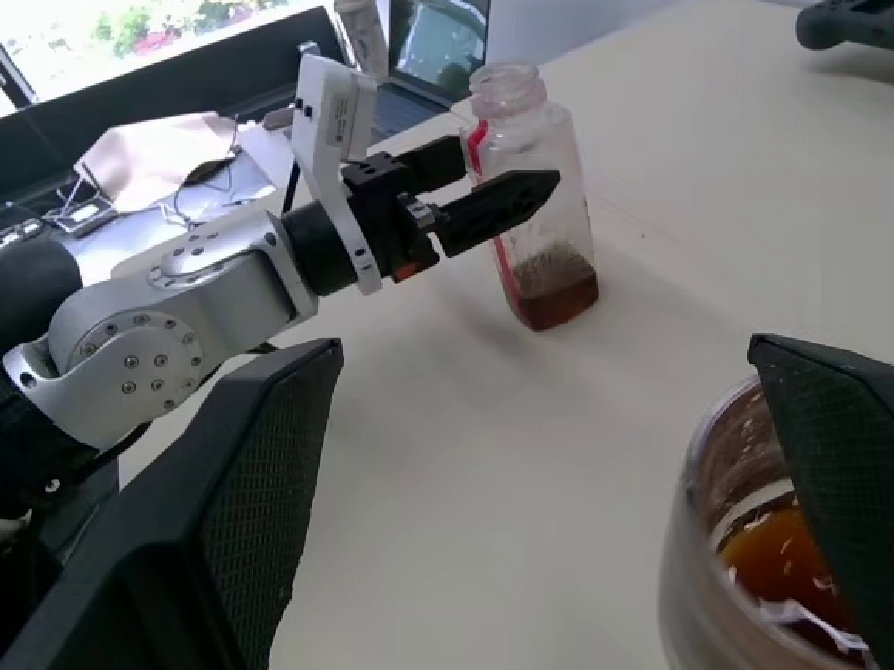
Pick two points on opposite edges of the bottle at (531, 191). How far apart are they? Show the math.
Actual size ≈ 15.8 cm
Edges: (502, 64), (561, 322)
Size in the image = √((561 - 502)² + (322 - 64)²) = 265 px
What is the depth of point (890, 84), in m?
0.517
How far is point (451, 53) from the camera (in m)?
1.018
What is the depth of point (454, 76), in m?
1.022
